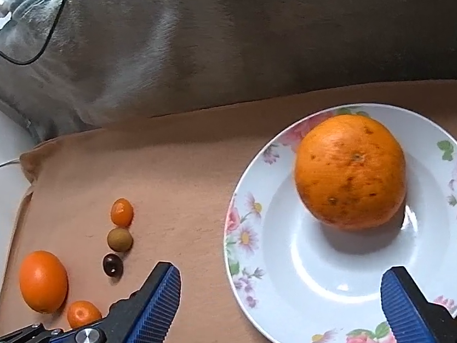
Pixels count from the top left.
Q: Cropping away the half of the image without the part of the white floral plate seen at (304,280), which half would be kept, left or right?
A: right
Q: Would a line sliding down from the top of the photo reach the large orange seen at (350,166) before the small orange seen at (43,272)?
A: yes
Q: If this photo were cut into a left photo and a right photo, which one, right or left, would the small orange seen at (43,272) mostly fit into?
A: left
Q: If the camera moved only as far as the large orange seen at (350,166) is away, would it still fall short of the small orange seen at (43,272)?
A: yes
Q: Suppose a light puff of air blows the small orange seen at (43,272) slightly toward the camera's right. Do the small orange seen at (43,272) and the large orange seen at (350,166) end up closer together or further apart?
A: closer together
